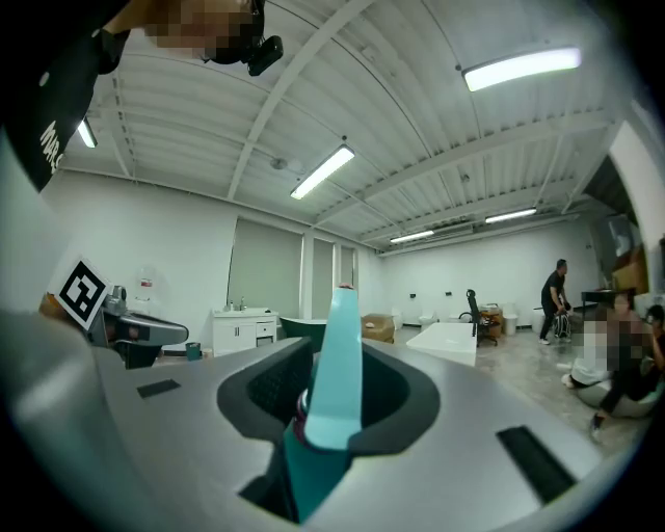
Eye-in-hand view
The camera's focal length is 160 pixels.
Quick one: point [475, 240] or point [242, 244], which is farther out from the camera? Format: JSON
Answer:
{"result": "point [475, 240]"}
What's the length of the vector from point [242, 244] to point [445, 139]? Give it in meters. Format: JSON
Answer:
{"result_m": 3.45}
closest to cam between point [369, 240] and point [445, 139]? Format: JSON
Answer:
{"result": "point [445, 139]"}
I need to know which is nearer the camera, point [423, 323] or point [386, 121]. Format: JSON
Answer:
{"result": "point [386, 121]"}
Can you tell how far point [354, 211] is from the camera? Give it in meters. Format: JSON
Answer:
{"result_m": 3.24}
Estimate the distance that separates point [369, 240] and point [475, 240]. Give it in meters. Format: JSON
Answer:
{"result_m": 2.85}
